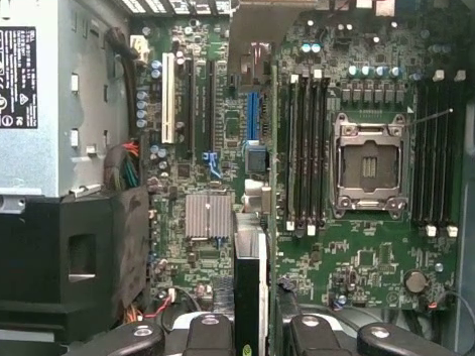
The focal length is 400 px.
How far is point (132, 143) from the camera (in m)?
0.370
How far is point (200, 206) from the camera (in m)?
0.393
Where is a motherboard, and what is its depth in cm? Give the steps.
Pixel: (366, 136)
Endpoints: (141, 151), (461, 151)
Apparent span = 461 - 141 = 320 px
Physical span ≈ 31.1 cm
Distance from the camera = focal length × physical span / apparent span = 400 × 31.1 / 320 = 38.9 cm
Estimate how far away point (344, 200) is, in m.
0.388
